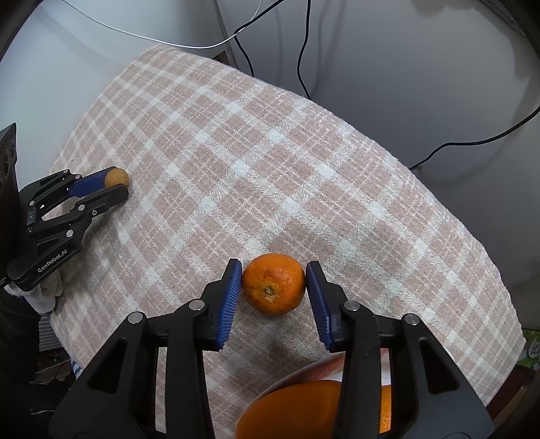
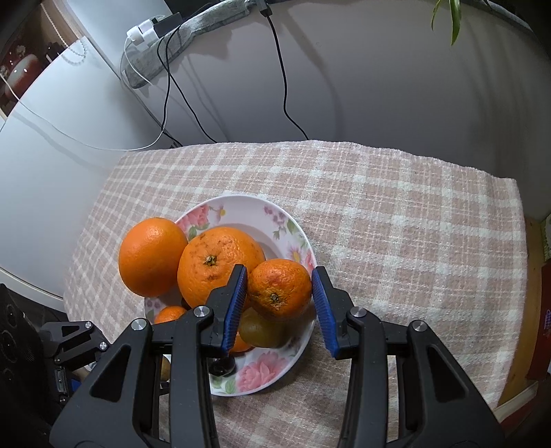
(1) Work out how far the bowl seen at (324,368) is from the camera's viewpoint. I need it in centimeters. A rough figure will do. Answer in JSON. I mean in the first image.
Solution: {"answer_cm": 9}
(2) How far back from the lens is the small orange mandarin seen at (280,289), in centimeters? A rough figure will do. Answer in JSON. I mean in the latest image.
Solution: {"answer_cm": 10}
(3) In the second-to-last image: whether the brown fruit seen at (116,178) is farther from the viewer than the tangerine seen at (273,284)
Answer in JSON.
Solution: {"answer": true}
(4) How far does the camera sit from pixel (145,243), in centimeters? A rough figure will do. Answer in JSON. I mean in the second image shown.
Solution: {"answer_cm": 14}
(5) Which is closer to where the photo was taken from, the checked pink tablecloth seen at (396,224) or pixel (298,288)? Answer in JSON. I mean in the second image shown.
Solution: {"answer": "pixel (298,288)"}
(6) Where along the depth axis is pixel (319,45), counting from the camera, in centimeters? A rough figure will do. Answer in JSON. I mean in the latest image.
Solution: {"answer_cm": 23}
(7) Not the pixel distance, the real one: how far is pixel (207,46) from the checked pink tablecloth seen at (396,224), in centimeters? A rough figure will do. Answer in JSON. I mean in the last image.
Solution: {"answer_cm": 41}
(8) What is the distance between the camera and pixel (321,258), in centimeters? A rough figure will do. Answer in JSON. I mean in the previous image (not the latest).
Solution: {"answer_cm": 14}
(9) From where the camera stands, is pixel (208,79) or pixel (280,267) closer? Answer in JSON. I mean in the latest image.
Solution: {"answer": "pixel (280,267)"}
